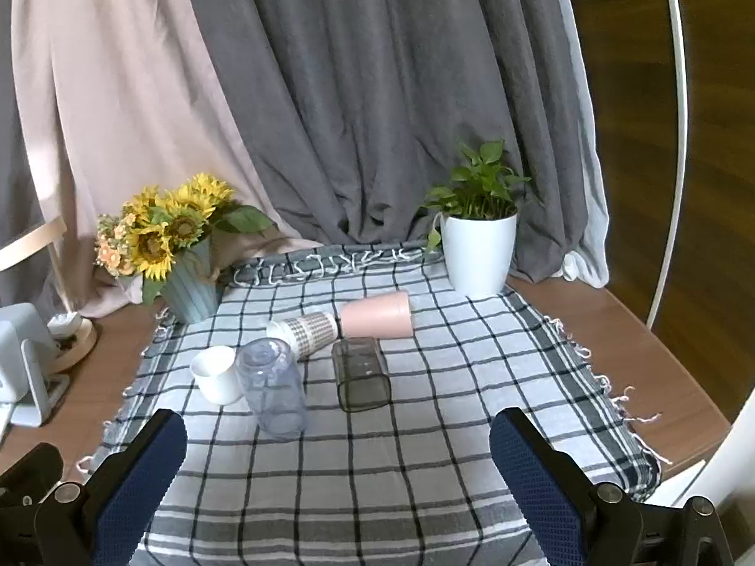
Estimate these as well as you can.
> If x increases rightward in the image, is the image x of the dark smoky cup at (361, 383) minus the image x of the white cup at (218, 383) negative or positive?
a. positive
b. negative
a. positive
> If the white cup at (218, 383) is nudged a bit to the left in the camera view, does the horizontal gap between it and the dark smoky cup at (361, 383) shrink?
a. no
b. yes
a. no
